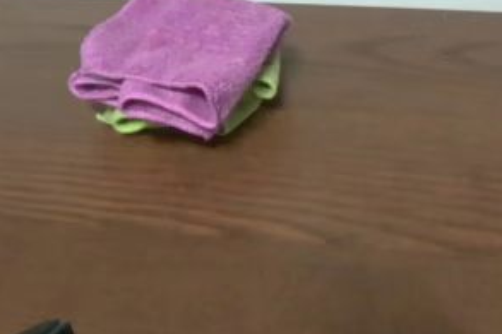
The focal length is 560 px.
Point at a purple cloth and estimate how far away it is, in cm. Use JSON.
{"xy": [180, 50], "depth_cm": 39.9}
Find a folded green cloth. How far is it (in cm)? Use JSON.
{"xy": [244, 112], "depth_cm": 41.0}
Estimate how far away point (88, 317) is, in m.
0.286
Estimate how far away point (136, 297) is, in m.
0.296
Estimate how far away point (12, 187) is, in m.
0.366
